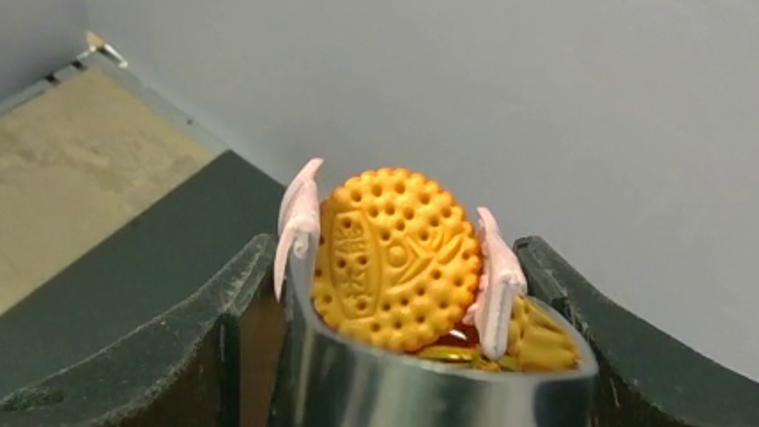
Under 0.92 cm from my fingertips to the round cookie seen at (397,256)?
no
